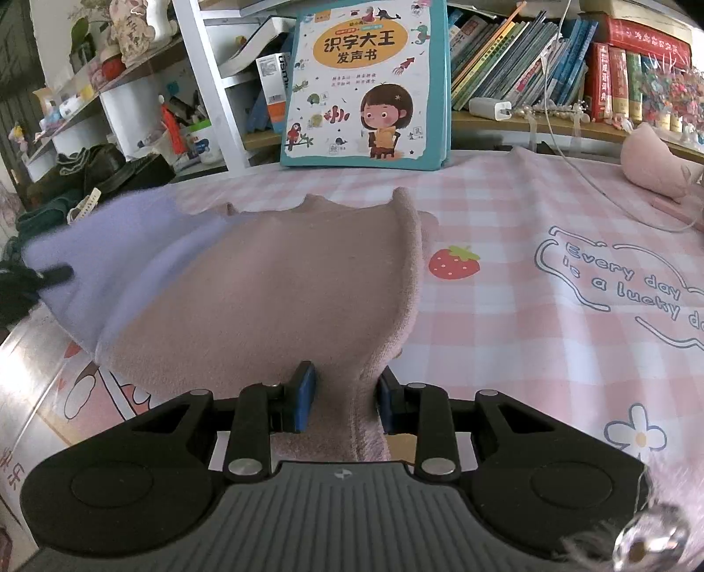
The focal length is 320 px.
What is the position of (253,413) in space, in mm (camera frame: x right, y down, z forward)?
(-22, 30, 76)

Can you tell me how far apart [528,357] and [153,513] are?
17.4 cm

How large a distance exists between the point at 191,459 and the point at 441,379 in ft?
0.442

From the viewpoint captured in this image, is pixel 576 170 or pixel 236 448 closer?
pixel 236 448

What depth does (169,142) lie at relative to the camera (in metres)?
0.663

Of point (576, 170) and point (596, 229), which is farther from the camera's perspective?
point (576, 170)

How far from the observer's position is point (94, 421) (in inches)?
7.02

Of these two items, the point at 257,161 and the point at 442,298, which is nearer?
the point at 442,298

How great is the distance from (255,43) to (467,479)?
0.605 m

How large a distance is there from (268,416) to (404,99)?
1.340 feet

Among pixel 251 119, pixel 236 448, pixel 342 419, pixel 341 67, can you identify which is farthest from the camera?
pixel 251 119

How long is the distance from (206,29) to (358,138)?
0.385 m

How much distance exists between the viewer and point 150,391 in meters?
0.159

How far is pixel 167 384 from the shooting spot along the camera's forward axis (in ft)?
0.513

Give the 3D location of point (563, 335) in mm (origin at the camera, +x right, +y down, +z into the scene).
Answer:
(128, 24, 155)

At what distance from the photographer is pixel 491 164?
35.1 centimetres

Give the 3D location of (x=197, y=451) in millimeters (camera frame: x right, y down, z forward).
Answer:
(-33, 37, 65)

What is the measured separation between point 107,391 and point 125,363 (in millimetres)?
56

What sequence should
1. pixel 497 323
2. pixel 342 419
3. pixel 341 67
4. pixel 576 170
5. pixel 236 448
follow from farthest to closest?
pixel 341 67 → pixel 576 170 → pixel 497 323 → pixel 342 419 → pixel 236 448

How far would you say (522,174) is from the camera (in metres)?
0.308

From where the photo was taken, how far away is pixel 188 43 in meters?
0.394

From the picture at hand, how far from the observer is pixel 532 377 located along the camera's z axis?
0.144 meters

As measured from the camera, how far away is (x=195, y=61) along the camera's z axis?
1.368ft
